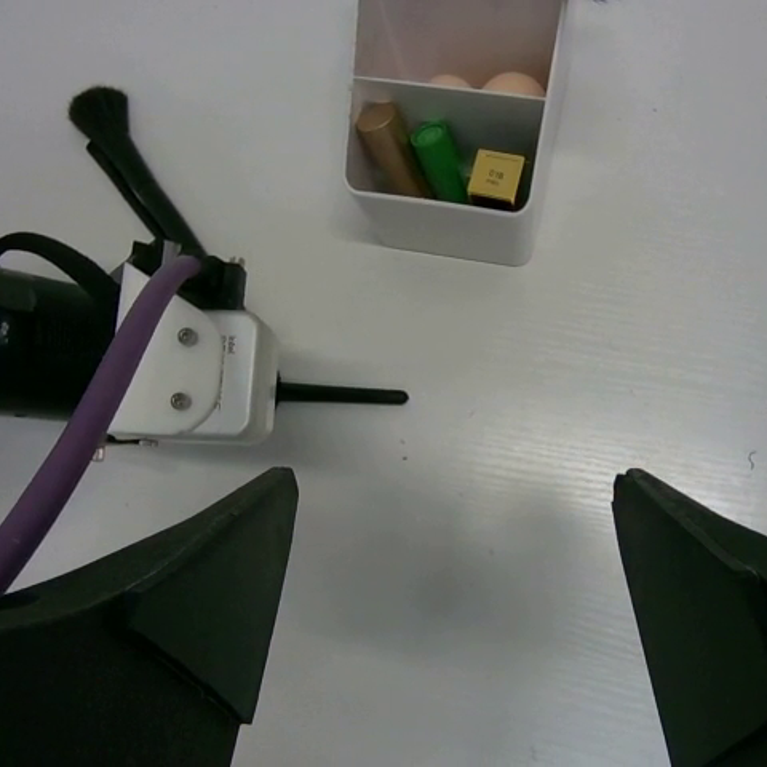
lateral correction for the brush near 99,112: left
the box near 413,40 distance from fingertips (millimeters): 273
